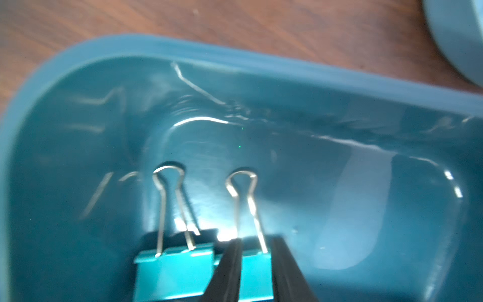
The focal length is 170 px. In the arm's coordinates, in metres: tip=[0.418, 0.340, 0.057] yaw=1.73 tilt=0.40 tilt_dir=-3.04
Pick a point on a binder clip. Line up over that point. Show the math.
Binder clip: at (175, 271)
Spot straight below the gripper: (246, 221)
Error right in the picture ≈ -0.049 m
Error up in the picture ≈ -0.027 m
Picture right, in the arm's axes = (cos(yaw), sin(yaw)) = (cos(1.73), sin(1.73)) = (-0.159, 0.987)
Picture up, in the arm's axes = (-sin(yaw), cos(yaw)) = (-0.987, -0.159)
Move = error right · picture right + error up · picture up = -0.049 · (-0.159, 0.987) + (-0.027) · (-0.987, -0.159) = (0.034, -0.044) m
Target = tip + move = (0.418, 0.340) + (0.034, -0.044) = (0.452, 0.296) m
Length of the move = √(0.034² + (-0.044)²) = 0.056 m
Lined up already (within 0.02 m)? 0.056 ≥ 0.02, so no
